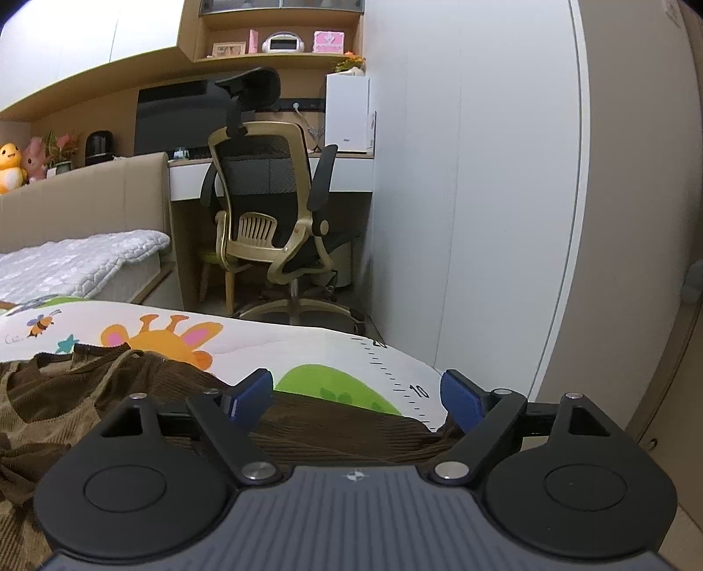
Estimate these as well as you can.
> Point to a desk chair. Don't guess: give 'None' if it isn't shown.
(273, 206)
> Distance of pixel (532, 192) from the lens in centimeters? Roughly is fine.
46 centimetres
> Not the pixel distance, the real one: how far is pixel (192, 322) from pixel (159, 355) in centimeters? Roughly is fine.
9 centimetres
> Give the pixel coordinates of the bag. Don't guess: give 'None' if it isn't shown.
None
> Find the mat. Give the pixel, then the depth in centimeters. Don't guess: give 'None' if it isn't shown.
(273, 346), 36 centimetres
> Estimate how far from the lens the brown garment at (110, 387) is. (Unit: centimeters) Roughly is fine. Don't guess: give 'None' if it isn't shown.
24 centimetres
